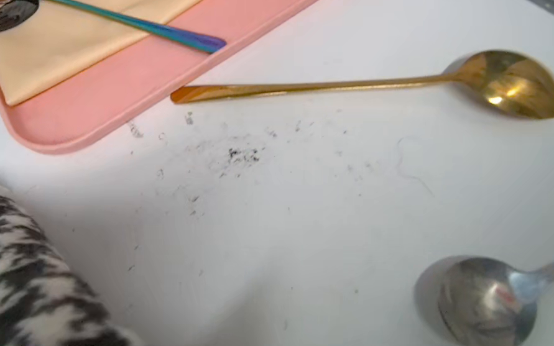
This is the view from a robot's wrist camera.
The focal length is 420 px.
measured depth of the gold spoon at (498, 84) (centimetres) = 22.4
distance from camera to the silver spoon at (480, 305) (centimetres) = 17.7
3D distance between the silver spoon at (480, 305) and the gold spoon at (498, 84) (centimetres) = 10.8
